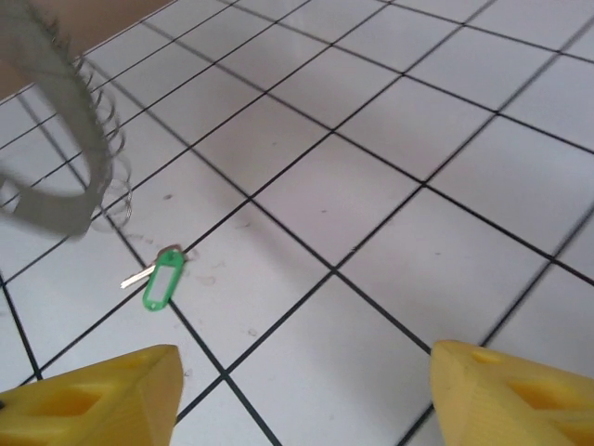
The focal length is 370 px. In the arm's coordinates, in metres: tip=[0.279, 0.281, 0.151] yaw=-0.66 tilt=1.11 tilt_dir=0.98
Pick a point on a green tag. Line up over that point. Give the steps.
Green tag: at (165, 276)
Going straight down, the gripper lands at: (345, 436)
Gap right in the picture ≈ -0.127 m
Gap up in the picture ≈ 0.112 m
Picture right, in the arm's axes = (cos(yaw), sin(yaw)) = (cos(-0.66), sin(-0.66)) = (0.790, -0.613)
Picture up, in the arm's axes = (-sin(yaw), cos(yaw)) = (0.613, 0.790)
Move = gap right × picture right + gap up × picture up = -0.127 × (0.790, -0.613) + 0.112 × (0.613, 0.790) = (-0.032, 0.166) m
Target = tip + move = (0.279, 0.281) + (-0.032, 0.166) = (0.247, 0.447) m
Distance to move = √((-0.032)² + 0.166²) = 0.169 m
Lined up before the move (within 0.02 m)? 0.169 ≥ 0.02, so no
